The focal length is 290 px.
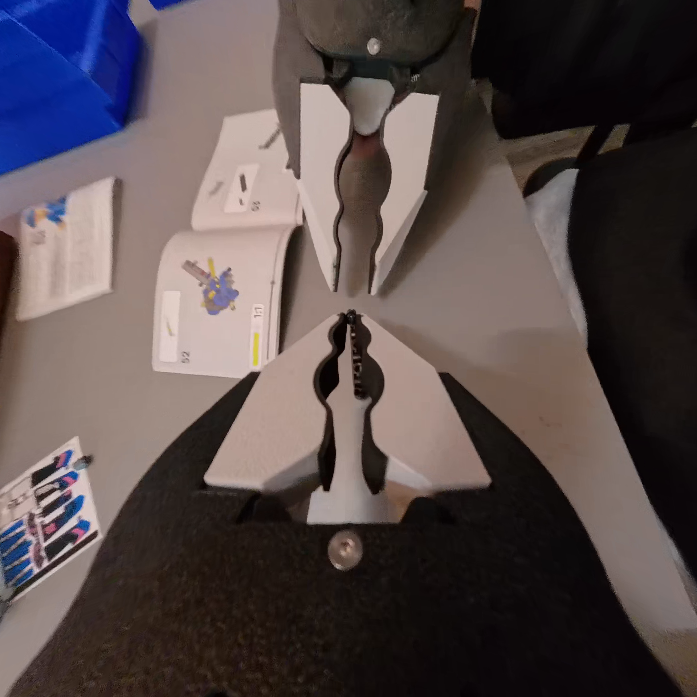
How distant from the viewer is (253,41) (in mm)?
324

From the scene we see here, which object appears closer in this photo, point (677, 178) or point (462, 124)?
point (677, 178)

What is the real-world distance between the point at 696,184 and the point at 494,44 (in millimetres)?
160

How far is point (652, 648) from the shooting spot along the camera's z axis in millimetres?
128

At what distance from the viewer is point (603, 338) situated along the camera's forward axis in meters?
0.193

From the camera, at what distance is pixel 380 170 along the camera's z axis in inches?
9.25

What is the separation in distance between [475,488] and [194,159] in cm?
35.9

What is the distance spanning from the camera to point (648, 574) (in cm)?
13.5

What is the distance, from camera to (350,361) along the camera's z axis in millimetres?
195

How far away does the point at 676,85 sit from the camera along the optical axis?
0.218 meters

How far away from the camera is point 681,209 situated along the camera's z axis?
17.9cm

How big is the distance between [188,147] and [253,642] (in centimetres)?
38.3

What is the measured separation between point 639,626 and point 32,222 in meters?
0.541

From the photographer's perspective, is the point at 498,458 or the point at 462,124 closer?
the point at 498,458

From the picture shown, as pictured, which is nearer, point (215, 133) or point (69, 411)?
point (69, 411)

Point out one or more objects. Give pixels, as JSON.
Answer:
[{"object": "black lego beam", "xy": [356, 362]}]

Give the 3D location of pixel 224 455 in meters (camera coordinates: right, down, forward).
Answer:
(-0.030, 0.026, 0.070)

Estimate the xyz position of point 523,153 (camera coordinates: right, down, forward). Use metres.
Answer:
(0.640, -0.712, 1.069)
